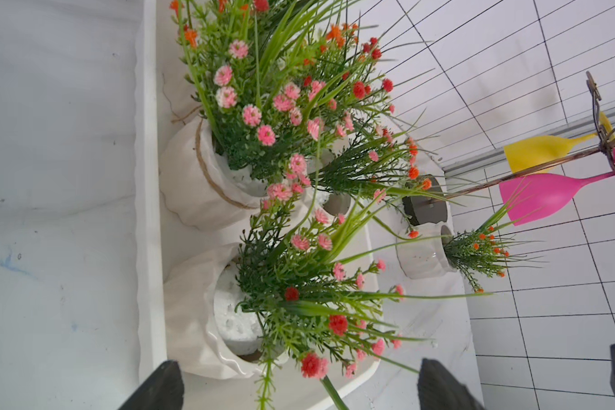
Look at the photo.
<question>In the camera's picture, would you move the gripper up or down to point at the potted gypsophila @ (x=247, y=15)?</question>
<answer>Up.</answer>
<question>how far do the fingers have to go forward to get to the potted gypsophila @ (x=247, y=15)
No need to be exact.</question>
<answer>12 cm.</answer>
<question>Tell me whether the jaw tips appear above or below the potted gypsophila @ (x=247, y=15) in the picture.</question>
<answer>Below.</answer>
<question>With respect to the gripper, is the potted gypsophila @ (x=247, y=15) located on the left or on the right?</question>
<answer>Left.</answer>
